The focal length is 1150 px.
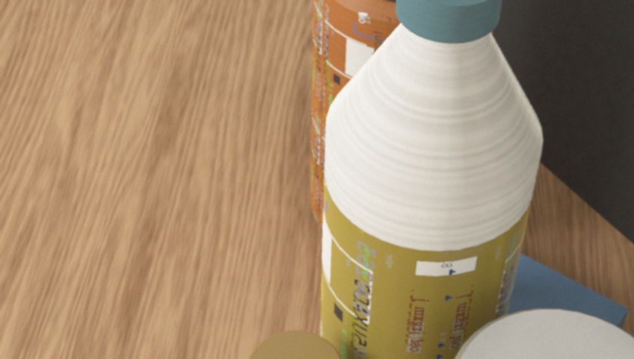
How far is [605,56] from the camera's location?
0.479 meters

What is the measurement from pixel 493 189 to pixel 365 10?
10.0 cm

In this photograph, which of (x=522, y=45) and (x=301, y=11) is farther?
(x=301, y=11)

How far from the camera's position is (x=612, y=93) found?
0.485 m

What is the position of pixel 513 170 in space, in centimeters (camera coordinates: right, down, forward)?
(5.9, -0.3, 34.5)

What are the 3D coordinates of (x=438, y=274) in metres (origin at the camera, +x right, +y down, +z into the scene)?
(0.038, 0.030, 0.362)

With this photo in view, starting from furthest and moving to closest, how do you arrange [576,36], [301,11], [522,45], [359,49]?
[301,11], [522,45], [576,36], [359,49]

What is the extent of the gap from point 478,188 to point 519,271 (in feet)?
0.483

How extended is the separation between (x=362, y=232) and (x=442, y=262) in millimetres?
27

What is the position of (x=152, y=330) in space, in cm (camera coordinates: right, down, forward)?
(-6.8, 6.3, 47.6)

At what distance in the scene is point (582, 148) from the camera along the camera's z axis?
0.517 metres

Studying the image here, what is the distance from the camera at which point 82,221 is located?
0.519 meters

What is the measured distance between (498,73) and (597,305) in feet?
0.539

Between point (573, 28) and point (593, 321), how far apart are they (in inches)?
6.76

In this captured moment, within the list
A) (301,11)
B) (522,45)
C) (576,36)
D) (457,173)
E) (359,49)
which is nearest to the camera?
(457,173)

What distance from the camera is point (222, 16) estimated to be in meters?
0.627

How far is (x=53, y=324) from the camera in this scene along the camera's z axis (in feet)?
1.567

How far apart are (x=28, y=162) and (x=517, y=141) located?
281 millimetres

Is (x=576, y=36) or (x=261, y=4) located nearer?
(x=576, y=36)

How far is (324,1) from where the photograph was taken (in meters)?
0.425

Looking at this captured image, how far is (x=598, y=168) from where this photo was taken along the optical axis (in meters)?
0.513

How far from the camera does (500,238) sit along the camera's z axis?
361mm

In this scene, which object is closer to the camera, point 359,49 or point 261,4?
point 359,49
